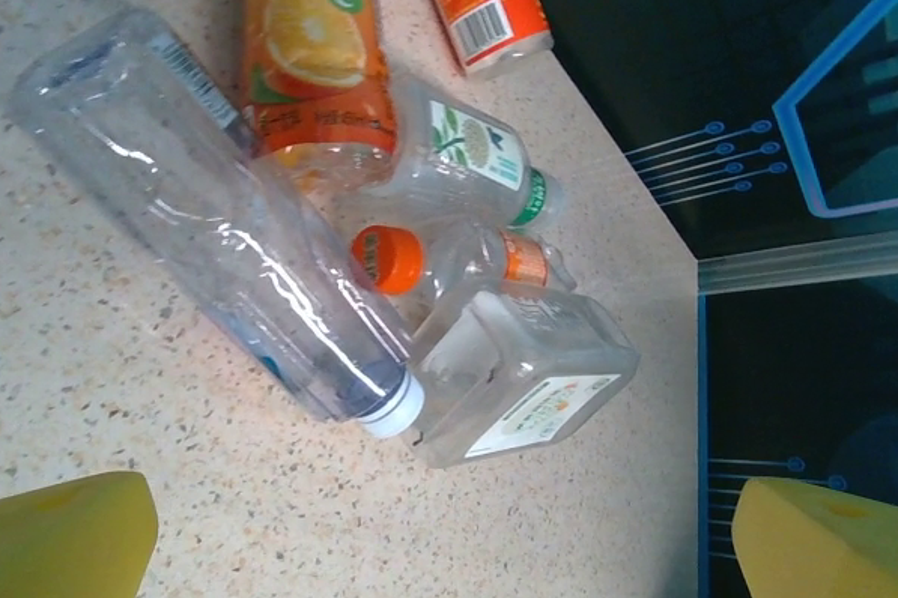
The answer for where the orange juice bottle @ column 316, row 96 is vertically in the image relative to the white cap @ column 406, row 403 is up.
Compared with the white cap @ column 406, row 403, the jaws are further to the right in the image.
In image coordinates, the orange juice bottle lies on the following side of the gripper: left.
